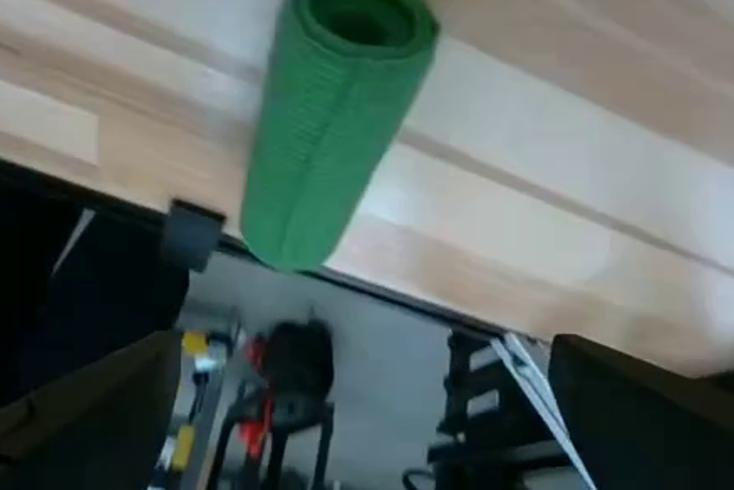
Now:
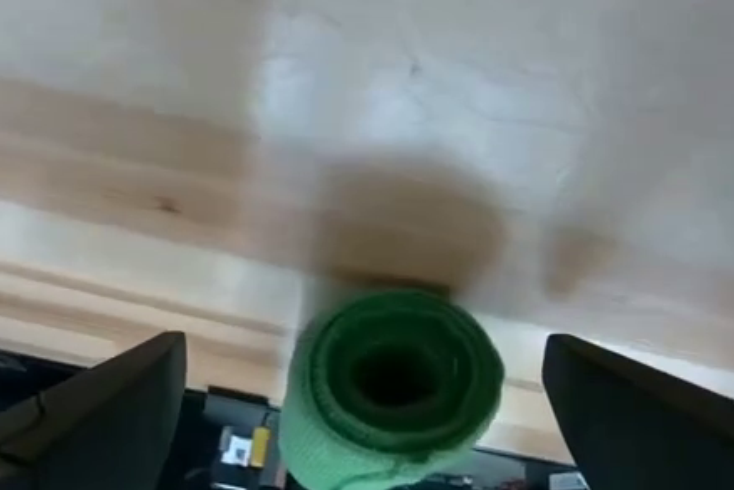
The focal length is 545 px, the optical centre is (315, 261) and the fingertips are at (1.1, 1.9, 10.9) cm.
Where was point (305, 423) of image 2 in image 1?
[293, 45]
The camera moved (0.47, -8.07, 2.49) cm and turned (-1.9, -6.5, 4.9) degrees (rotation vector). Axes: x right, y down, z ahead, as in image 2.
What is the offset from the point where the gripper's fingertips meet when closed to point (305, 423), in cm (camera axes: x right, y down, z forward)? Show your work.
Match in image 1: (293, 45)
Lens distortion: small
With the camera's turn undone = (293, 45) rotated by (1.9, 6.5, -4.9) degrees = (336, 24)
Parallax in y = 24 - 423 = -399 px
Pixels from centre = 24 - 261 = -237 px
Depth = (focal length * move down - pixels from centre * move ahead) / parallax = (545 * (-8.07) - (-237) * 2.49) / (-399) = (-4398.15 - (-590.13)) / (-399) = -3808.02 / (-399) = 9.5 cm
Right of the camera = (x - centre x) * depth / focal length = (305 - 315) * 9.5 / 545 = -0.2 cm
Down from the camera = (y - centre y) * depth / focal length = (423 - 261) * 9.5 / 545 = 2.8 cm
Offset = (right, down, depth) - fingertips = (-0.2, 2.8, 9.5) - (1.1, 1.9, 10.9) = (-1.3, 0.9, -1.4) cm
Between the fingers? yes
